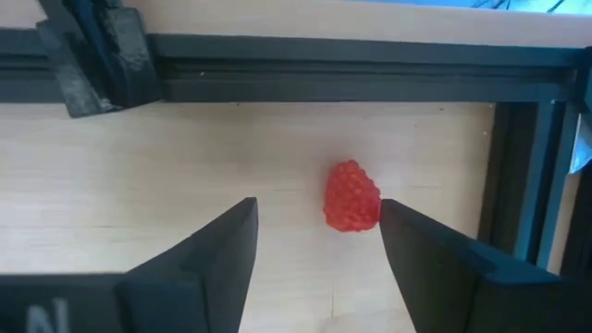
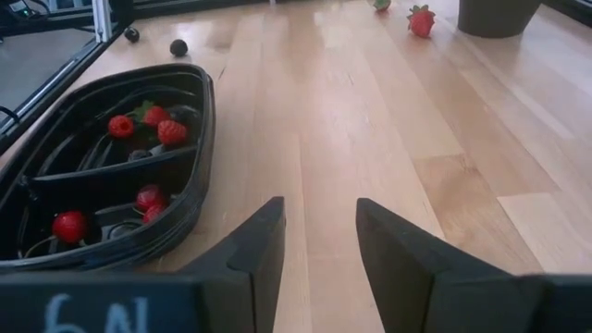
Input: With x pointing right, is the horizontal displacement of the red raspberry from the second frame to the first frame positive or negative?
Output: positive
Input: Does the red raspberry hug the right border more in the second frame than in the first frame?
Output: no
